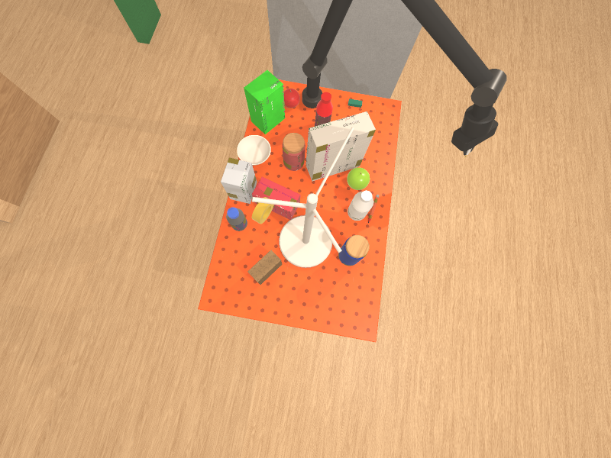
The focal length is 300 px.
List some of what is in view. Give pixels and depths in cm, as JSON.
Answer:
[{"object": "jar", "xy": [353, 250], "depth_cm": 76.4}, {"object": "box", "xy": [277, 194], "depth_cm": 86.3}, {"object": "bowl", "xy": [253, 149], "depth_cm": 97.5}, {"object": "bottle", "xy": [360, 205], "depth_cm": 82.8}]

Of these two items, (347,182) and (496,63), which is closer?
(347,182)

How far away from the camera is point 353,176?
90.2 centimetres

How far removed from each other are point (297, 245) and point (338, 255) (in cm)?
12.5

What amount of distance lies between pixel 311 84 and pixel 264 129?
0.202 meters

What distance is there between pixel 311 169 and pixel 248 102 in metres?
0.281

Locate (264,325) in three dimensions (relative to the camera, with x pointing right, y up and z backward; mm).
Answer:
(-205, -485, -1503)

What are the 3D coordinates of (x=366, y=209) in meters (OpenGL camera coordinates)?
(0.169, 0.054, -0.835)

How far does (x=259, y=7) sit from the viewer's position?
6.788 ft

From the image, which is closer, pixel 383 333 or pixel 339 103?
pixel 339 103

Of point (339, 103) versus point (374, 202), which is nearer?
point (374, 202)

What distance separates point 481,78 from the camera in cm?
64.1

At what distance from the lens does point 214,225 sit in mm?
1635

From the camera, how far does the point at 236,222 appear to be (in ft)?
2.728

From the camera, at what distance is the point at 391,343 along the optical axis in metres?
1.501

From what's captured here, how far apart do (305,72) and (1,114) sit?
1577mm

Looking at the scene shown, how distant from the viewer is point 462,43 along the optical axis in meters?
0.612

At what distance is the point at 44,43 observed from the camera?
6.306 ft
